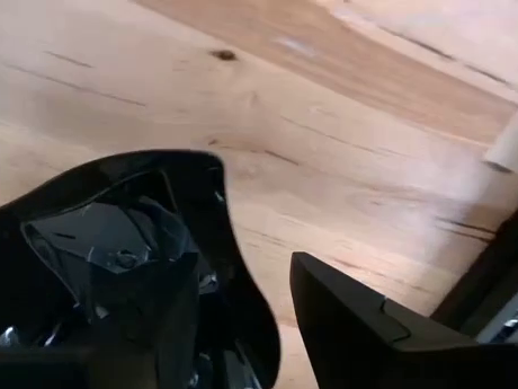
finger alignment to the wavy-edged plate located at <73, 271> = left 56 mm, down 5 mm
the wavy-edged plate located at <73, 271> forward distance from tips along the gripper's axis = 5 mm
